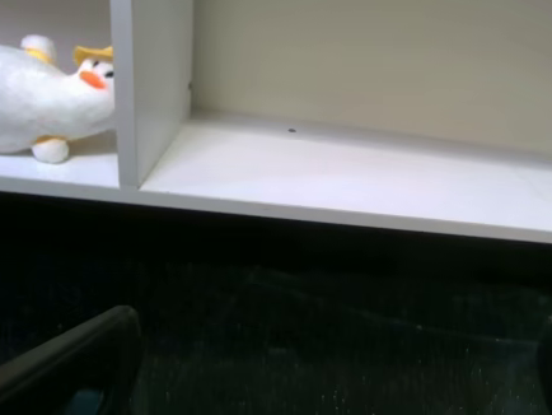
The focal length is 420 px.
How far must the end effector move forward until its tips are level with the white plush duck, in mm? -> About 193 mm
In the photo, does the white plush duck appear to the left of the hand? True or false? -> True
